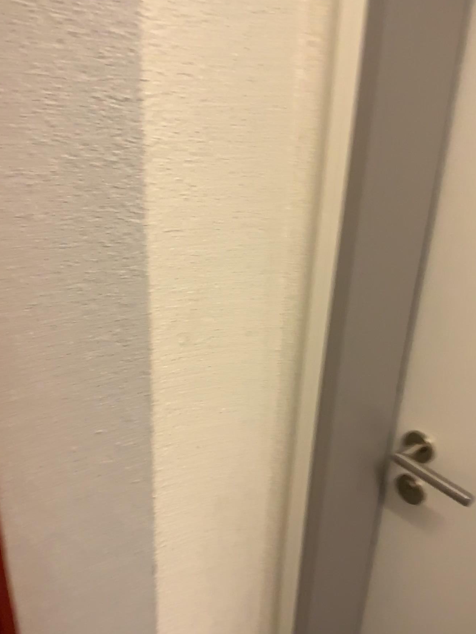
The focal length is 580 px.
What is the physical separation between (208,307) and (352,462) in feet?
1.31

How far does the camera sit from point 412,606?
103 cm

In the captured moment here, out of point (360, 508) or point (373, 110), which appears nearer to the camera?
point (373, 110)

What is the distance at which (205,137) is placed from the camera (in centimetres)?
62

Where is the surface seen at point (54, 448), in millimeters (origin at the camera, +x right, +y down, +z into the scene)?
(-242, 174, 766)

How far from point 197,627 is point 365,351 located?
0.52 m

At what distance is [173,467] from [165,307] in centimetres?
22

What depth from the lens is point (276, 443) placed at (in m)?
0.97

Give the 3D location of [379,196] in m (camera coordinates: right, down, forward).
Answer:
(0.18, -0.16, 0.75)

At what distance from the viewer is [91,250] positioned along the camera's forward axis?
0.60 meters

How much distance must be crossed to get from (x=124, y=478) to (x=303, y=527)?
37 centimetres

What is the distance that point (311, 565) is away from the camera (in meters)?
1.00

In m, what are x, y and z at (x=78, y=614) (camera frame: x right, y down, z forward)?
(-0.25, 0.46, 0.90)

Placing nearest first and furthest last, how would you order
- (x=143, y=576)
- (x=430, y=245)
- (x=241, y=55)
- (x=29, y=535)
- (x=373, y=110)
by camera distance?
(x=241, y=55)
(x=373, y=110)
(x=143, y=576)
(x=430, y=245)
(x=29, y=535)

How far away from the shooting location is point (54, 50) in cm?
54

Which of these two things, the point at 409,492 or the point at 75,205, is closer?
the point at 75,205

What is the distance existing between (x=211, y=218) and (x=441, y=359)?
42 cm

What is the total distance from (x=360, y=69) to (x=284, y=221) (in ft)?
0.72

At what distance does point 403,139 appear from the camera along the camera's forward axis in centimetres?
72

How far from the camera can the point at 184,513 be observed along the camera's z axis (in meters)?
0.79

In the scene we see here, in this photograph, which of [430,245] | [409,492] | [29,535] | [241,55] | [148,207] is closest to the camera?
[148,207]

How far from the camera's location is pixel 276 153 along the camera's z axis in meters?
0.75
